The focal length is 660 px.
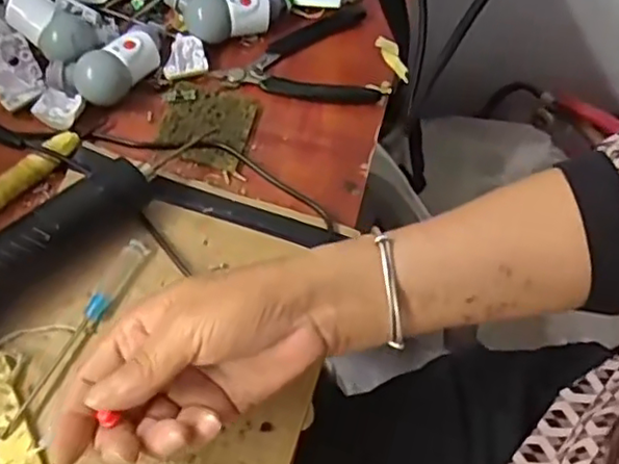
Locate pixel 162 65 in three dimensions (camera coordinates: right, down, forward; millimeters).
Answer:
(-104, -118, 472)

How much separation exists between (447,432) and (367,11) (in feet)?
1.059

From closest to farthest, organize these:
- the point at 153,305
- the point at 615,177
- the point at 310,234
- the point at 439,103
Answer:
the point at 153,305 → the point at 615,177 → the point at 310,234 → the point at 439,103

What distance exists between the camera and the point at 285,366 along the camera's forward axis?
1.046ft

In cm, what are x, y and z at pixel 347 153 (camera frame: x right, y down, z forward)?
(2.6, -5.4, 45.5)

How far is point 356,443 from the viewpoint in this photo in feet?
1.607

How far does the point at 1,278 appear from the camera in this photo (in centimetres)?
35.3

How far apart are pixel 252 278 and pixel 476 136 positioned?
1.934 ft

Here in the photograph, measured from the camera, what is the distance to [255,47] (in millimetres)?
500

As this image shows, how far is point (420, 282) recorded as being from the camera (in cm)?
33.6

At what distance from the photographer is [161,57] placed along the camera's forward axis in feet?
1.540

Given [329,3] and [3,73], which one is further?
[329,3]

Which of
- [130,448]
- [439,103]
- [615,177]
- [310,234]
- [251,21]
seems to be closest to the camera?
[130,448]

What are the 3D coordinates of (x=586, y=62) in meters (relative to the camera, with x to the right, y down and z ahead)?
(0.392, -0.239, 0.937)

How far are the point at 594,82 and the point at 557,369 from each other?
61.8cm

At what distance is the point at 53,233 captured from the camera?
0.365m

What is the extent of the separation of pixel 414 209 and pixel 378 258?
0.372 m

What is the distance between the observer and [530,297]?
0.353 meters

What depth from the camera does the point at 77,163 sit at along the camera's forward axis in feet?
1.394

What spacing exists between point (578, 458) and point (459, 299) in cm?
10.8

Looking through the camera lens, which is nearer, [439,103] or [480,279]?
[480,279]

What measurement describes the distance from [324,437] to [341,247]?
0.218m
